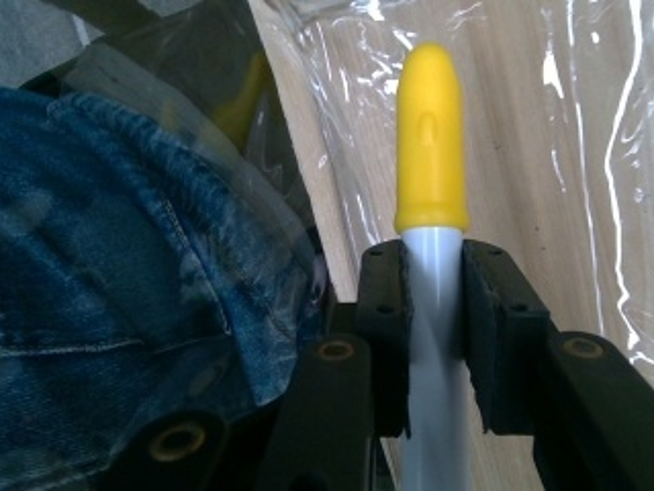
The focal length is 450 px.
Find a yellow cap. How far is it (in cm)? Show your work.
Pixel: (432, 144)
Edge pixels: (396, 138), (462, 136)
Apparent span = √((462 - 396)² + (138 - 136)²) = 66 px
True span ≈ 1.9 cm
Depth = focal length × true span / apparent span = 450 × 1.9 / 66 = 13.0 cm
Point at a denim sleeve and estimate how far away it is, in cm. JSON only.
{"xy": [84, 254], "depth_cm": 19.3}
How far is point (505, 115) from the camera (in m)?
0.176
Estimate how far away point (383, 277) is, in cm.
9.3
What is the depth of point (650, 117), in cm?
16.8
